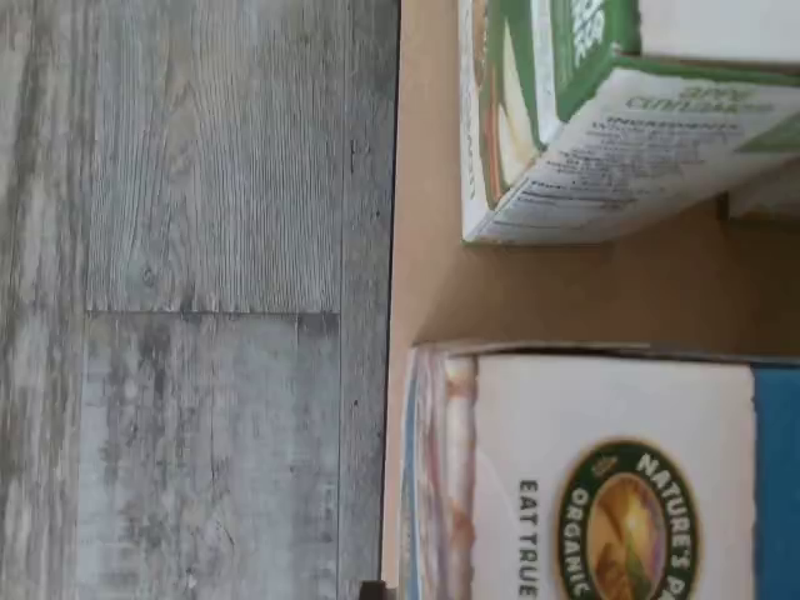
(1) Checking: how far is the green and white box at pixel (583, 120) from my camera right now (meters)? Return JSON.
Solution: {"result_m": 0.143}
